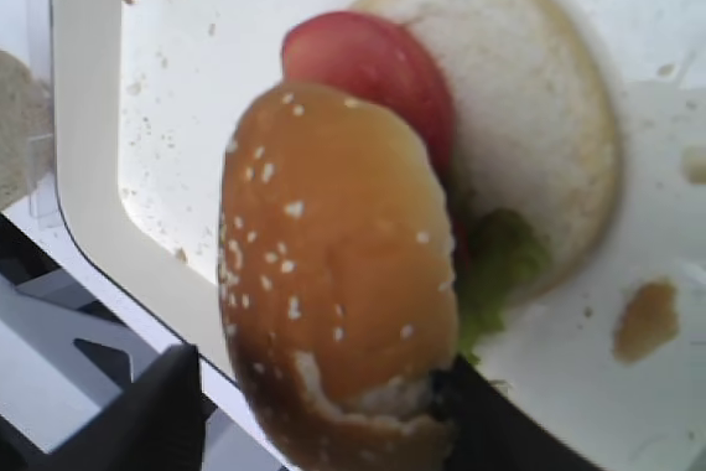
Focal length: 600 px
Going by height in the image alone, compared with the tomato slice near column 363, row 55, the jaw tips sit lower.
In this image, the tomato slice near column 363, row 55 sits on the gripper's right.
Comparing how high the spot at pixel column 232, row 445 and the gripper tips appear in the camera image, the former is lower.
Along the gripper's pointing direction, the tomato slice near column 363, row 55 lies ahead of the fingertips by 5.0 centimeters.
